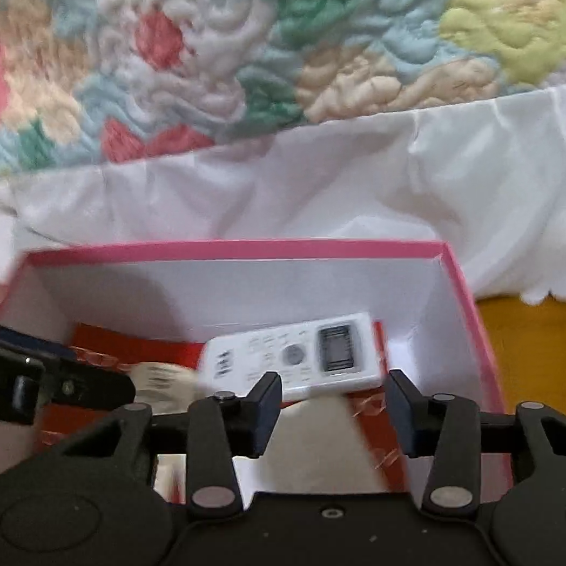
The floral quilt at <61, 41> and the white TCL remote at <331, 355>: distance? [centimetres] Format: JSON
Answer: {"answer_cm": 31.0}
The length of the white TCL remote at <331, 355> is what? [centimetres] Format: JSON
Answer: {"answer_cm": 12.2}
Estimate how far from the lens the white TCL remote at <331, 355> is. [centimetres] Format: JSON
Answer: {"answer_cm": 26.6}
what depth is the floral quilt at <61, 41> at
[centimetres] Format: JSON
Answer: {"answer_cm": 20.5}
